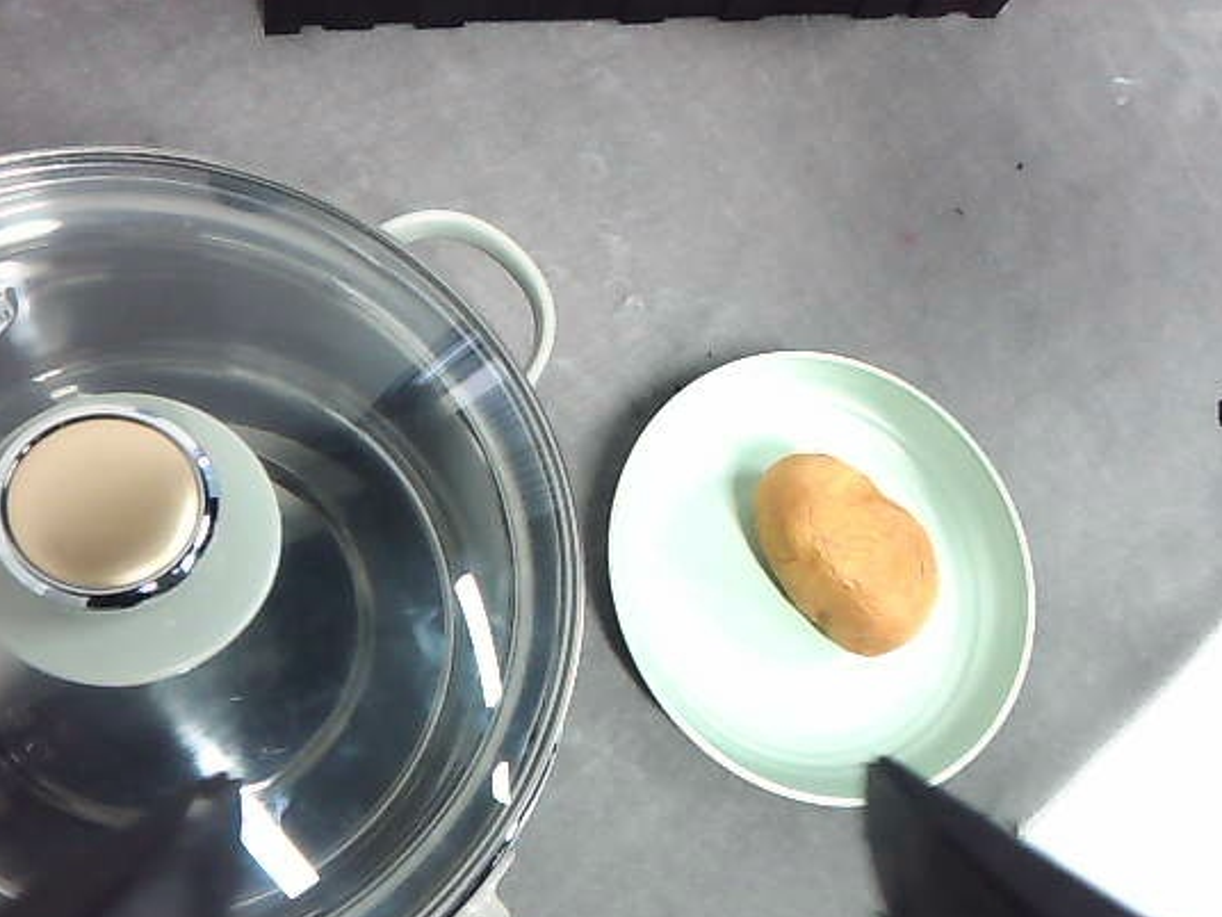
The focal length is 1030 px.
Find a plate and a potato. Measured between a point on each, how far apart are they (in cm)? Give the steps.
Plate: pixel (780, 703), depth ≈ 45.8 cm
Potato: pixel (846, 553), depth ≈ 43.3 cm
Gap across the image ≈ 7.1 cm
Depth gap = 45.8 − 43.3 = 2.5 cm
Distance = √(gap across the image² + depth gap²) = √(7.1² + 2.5²) = 7.5 cm
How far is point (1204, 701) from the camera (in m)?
0.513
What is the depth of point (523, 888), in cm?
41.5
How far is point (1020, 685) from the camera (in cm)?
49.2
